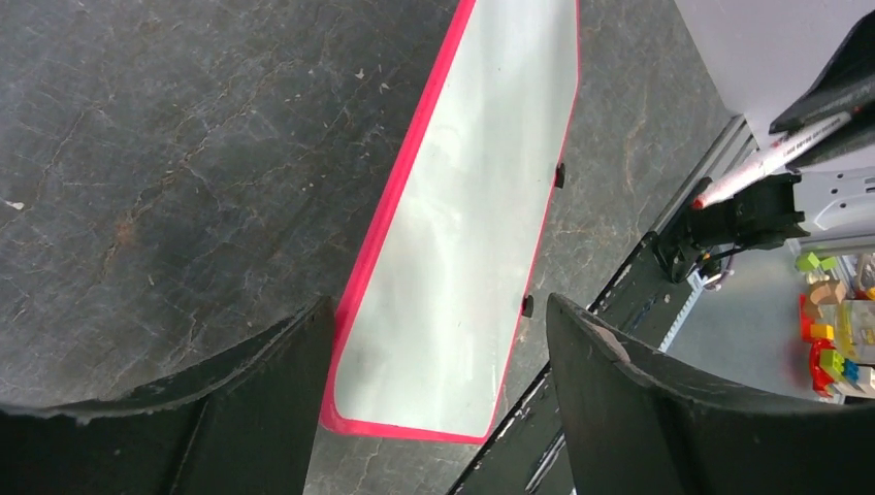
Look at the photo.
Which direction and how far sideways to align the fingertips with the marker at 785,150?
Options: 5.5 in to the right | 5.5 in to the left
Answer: 5.5 in to the right
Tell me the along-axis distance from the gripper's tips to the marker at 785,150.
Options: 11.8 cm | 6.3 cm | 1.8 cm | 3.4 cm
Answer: 6.3 cm
